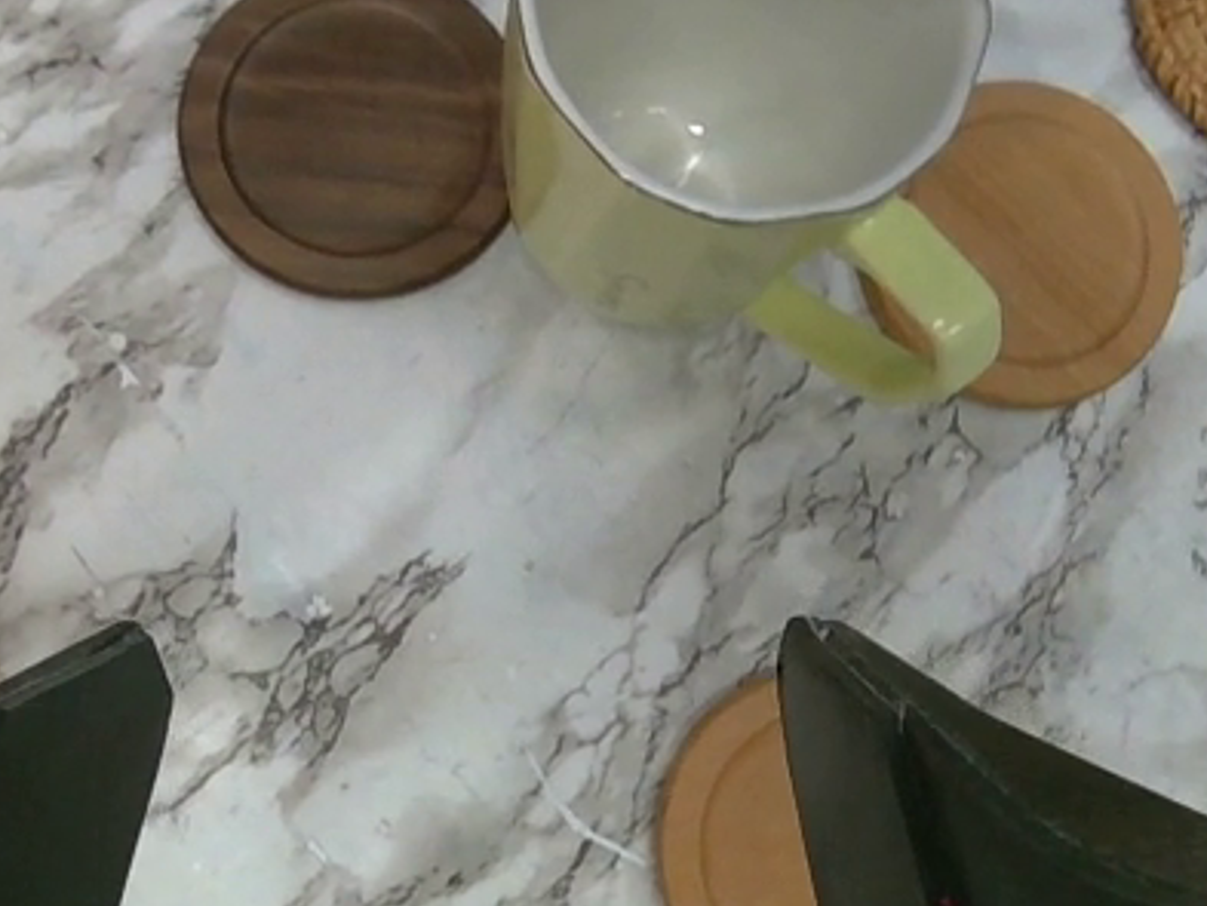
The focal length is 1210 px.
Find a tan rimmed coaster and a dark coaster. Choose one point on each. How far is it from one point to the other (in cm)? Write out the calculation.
Tan rimmed coaster: pixel (1051, 198), depth ≈ 32.3 cm
Dark coaster: pixel (342, 96), depth ≈ 30.9 cm
Offset in the image plane ≈ 19.0 cm
Depth offset = 32.3 - 30.9 = 1.4 cm
Distance = √(offset in the image plane² + depth offset²) = √(19.0² + 1.4²) = 19.1 cm
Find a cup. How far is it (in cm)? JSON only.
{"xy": [723, 105], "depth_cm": 27.7}
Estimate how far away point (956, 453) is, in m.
0.319
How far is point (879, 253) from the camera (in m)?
0.220
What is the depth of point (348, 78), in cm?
30.9
